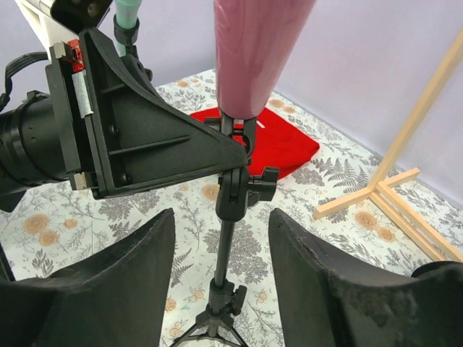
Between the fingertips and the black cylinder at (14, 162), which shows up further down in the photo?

In the photo, the fingertips appear further down.

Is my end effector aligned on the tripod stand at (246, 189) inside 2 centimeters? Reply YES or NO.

NO.

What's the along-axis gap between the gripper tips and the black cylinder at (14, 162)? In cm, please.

Something like 5.6 centimeters.

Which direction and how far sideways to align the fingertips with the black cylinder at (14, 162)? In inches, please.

I'd say 5.3 inches left.

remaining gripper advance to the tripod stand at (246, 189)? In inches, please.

The tripod stand at (246, 189) is 1.5 inches ahead.

